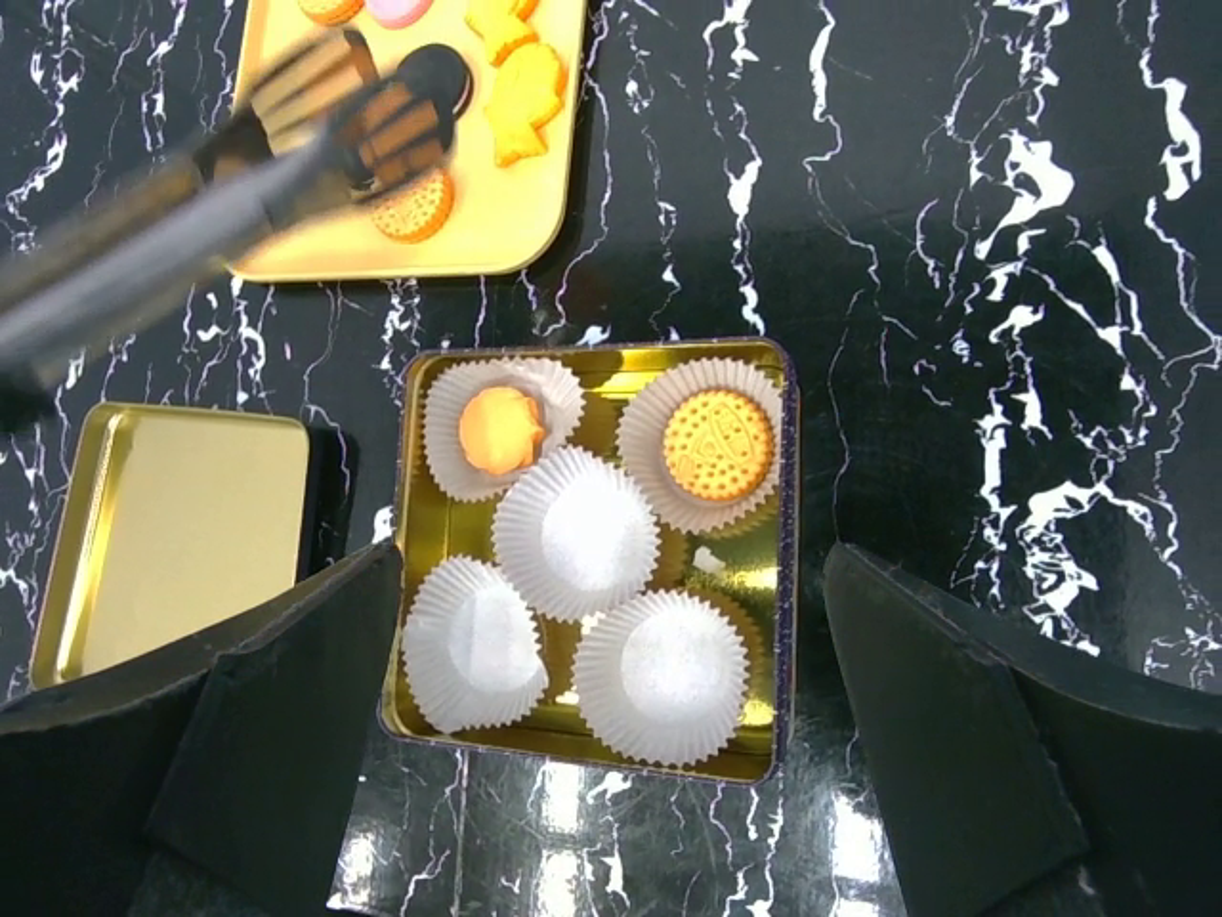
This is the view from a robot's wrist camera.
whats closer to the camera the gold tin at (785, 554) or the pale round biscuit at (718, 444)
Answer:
The gold tin, it seems.
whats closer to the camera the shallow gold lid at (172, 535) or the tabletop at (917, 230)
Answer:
The tabletop, it seems.
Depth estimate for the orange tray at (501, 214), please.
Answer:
I'd say 38.9 centimetres.
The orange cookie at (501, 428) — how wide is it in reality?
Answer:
About 4.2 centimetres, judging by the image.
